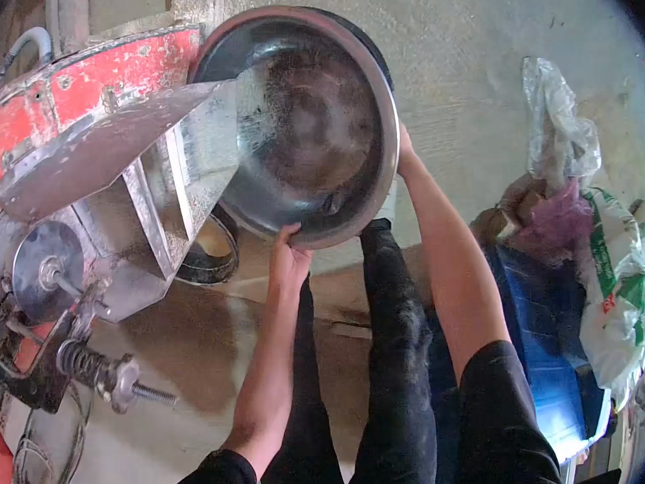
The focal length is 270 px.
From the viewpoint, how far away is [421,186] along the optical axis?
0.392m

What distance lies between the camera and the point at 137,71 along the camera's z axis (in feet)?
0.850

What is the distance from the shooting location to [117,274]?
0.275m

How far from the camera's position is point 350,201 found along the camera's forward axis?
0.479 m

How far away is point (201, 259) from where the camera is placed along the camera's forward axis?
975mm

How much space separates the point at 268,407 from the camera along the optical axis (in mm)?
333

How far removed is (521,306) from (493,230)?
0.991 ft

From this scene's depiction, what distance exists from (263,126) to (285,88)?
0.102 meters

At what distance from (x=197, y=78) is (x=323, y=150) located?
287mm

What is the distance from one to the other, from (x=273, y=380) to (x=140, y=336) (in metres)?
1.088

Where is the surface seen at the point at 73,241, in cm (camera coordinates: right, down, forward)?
(-27.6, -0.4, 19.7)

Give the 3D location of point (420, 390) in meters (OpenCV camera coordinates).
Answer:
(0.149, 0.214, 0.326)

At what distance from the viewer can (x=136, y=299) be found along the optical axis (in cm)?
26.5

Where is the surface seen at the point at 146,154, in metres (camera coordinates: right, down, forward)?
(-0.224, -0.117, 0.274)

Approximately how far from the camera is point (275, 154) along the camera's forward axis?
21.22 inches

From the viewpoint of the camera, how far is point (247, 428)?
303 mm

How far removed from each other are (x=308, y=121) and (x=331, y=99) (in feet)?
0.229
